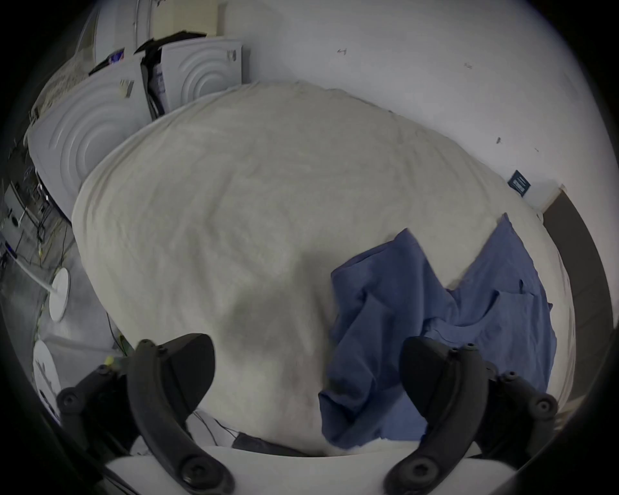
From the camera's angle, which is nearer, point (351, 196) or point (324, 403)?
point (324, 403)

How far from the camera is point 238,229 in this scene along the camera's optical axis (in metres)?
0.196

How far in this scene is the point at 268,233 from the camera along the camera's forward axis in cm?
19.8

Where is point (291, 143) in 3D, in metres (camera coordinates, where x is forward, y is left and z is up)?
(0.309, 0.035, 0.199)

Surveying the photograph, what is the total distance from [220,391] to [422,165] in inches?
20.16

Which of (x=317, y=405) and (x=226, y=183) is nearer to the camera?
(x=317, y=405)

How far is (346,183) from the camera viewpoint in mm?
261

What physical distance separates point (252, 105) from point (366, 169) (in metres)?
0.429

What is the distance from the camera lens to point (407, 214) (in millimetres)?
244

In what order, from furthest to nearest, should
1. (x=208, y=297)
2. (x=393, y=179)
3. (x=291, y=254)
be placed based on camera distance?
(x=393, y=179)
(x=291, y=254)
(x=208, y=297)

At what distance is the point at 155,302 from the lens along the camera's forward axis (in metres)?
0.140

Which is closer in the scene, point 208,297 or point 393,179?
point 208,297

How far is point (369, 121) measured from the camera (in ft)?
1.505

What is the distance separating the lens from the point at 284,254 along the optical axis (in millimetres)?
187

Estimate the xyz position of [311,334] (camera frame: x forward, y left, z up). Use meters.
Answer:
(0.149, -0.002, -0.075)

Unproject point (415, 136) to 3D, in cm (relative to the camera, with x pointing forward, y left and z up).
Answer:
(48.1, -35.9, 38.3)

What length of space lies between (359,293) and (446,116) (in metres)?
1.107

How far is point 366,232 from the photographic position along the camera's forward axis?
0.216m

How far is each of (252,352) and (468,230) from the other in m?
0.379

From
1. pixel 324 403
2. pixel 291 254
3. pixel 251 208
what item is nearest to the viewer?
pixel 324 403

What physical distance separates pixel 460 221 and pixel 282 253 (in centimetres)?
31.8

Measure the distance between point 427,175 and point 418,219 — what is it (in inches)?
6.47

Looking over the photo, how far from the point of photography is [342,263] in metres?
0.190
